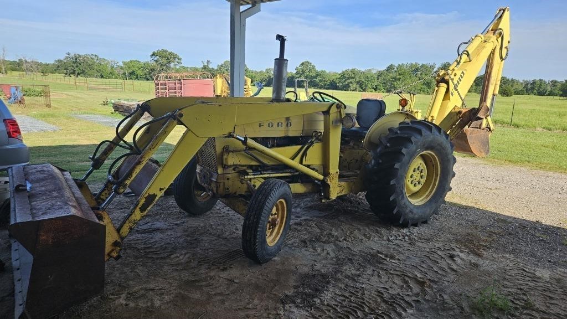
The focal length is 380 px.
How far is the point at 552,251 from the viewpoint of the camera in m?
4.18

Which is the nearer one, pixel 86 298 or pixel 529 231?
pixel 86 298

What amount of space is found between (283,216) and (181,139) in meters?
1.29

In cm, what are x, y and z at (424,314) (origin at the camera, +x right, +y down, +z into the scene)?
(106, 116, 288)

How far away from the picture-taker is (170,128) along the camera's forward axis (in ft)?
10.0

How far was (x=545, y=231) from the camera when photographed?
4801mm

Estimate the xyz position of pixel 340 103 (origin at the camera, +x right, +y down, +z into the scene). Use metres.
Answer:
(0.64, -0.63, 4.30)

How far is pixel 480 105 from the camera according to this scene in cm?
568

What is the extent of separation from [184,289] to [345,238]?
1.93 m

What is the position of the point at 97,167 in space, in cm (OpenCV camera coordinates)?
(-186, 8, 383)

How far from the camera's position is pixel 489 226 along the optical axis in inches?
193

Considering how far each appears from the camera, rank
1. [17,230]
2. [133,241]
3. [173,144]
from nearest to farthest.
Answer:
[17,230]
[133,241]
[173,144]

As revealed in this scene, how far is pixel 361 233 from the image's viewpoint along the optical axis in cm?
443

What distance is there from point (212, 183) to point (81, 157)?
18.4ft

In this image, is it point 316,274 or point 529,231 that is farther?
point 529,231

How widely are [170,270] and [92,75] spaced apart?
203 feet

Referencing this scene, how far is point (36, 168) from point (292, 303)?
253cm

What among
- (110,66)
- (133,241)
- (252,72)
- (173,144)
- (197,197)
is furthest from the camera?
(110,66)

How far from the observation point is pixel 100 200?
372 cm

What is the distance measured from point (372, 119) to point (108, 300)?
3770 mm

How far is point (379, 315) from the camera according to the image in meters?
2.83

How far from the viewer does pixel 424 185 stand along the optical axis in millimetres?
5004

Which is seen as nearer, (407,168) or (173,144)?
(407,168)
